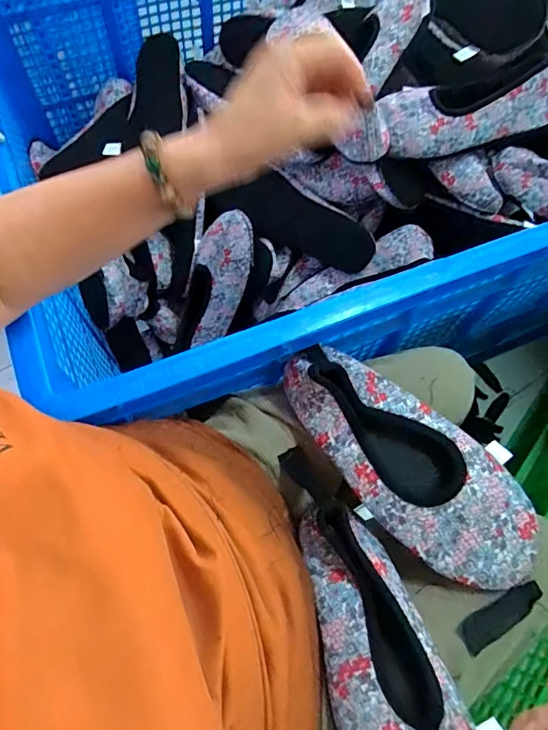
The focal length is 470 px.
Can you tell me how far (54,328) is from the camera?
1.518 feet

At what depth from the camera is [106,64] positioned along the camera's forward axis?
30.27 inches

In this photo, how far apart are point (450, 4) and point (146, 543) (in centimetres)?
95.0

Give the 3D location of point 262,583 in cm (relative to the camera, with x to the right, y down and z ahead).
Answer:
(-0.9, 15.4, 33.0)

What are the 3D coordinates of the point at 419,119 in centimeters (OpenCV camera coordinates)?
(19.0, -32.1, 61.7)

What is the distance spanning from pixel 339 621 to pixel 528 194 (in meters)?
0.607

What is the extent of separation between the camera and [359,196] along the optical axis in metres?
0.684

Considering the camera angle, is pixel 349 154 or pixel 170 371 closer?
pixel 170 371

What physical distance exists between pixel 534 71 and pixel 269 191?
1.264 feet

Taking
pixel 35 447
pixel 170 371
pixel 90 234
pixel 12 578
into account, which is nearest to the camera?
pixel 12 578

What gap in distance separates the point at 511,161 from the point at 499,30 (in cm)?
33.0

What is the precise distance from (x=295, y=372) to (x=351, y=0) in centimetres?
63.0

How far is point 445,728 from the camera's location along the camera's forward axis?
0.317m

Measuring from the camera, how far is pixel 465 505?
1.305 feet

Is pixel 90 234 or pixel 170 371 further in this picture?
pixel 170 371

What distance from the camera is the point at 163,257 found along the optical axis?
29.89 inches

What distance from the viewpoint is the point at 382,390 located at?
1.437 ft

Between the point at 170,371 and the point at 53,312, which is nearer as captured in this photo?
the point at 170,371

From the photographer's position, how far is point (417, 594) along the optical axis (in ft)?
1.355

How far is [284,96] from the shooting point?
29.4 cm

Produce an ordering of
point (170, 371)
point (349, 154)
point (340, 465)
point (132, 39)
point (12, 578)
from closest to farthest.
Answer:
point (12, 578)
point (170, 371)
point (340, 465)
point (349, 154)
point (132, 39)

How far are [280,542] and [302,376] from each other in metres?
0.142

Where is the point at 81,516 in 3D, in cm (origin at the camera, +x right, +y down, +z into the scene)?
(-8.5, 6.7, 20.5)
